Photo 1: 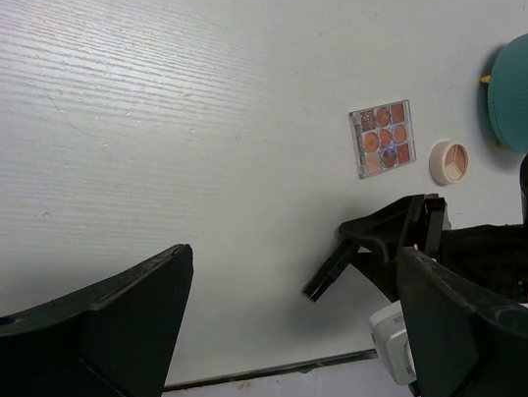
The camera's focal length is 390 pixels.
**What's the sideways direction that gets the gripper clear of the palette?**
left

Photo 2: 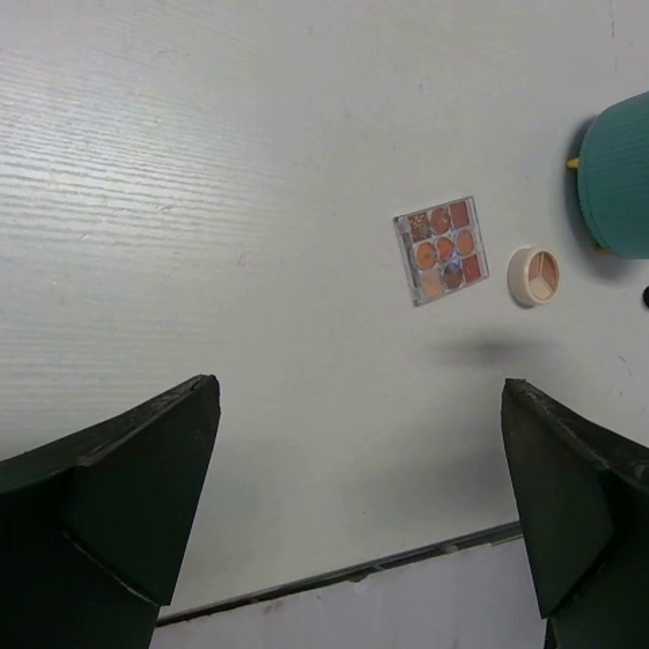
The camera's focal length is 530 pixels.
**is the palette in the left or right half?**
right

